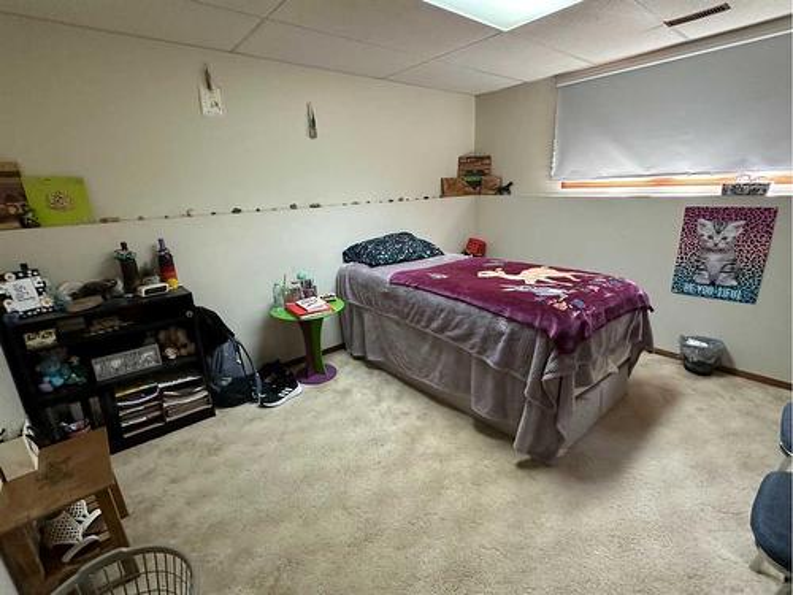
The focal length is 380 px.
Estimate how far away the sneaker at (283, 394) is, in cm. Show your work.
Opposite edges: (259, 406), (299, 382)
True size across the view ≈ 31.7 cm
Size in pixels = √((299 − 259)² + (406 − 382)²) = 47 px
Depth = focal length × true size / size in pixels = 380 × 31.7 / 47 = 256.3 cm
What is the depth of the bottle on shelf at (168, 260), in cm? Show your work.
Opposite edges: (162, 238), (170, 288)
True size across the view ≈ 31.2 cm
Size in pixels = √((170 − 162)² + (288 − 238)²) = 51 px
Depth = focal length × true size / size in pixels = 380 × 31.2 / 51 = 232.5 cm
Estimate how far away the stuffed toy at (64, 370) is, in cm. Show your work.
Opposite edges: (37, 372), (85, 372)
True size across the view ≈ 24.6 cm
Size in pixels = 85 − 37 = 48 px
Depth = focal length × true size / size in pixels = 380 × 24.6 / 48 = 194.8 cm
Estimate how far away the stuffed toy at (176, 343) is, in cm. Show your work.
Opposite edges: (161, 352), (194, 342)
True size across the view ≈ 20.9 cm
Size in pixels = √((194 − 161)² + (352 − 342)²) = 34 px
Depth = focal length × true size / size in pixels = 380 × 20.9 / 34 = 233.6 cm
